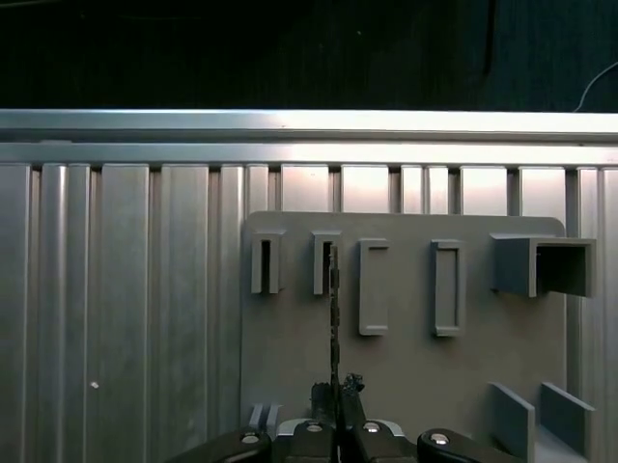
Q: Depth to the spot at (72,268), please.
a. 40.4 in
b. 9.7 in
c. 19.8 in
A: b. 9.7 in
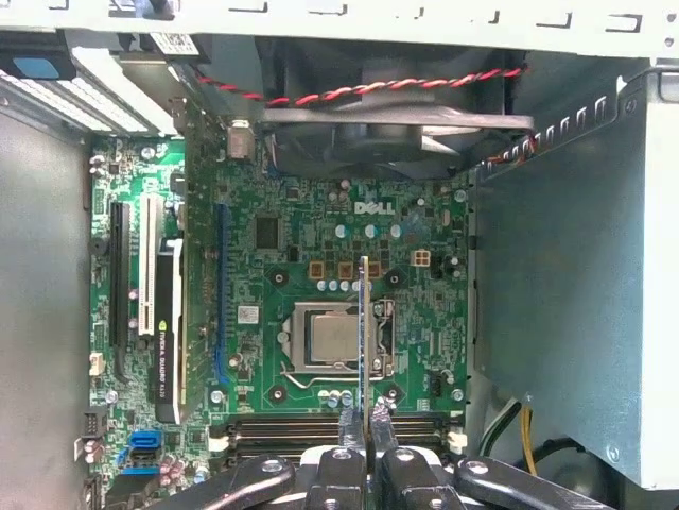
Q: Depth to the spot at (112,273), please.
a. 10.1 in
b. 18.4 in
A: a. 10.1 in
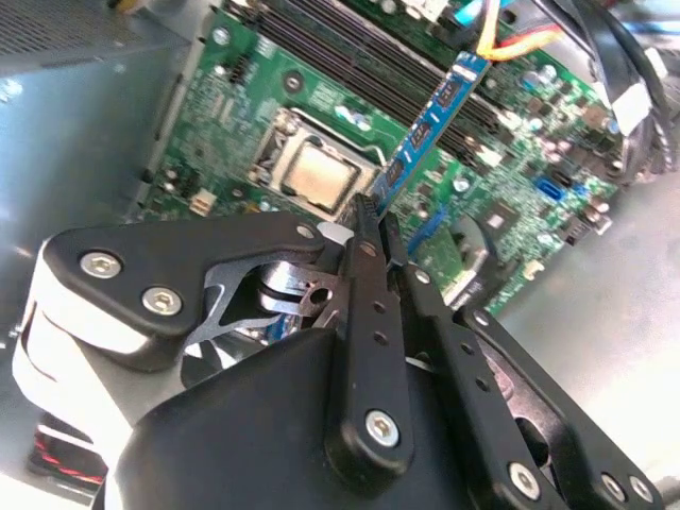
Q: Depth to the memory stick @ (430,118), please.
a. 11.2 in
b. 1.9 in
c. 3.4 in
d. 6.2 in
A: d. 6.2 in
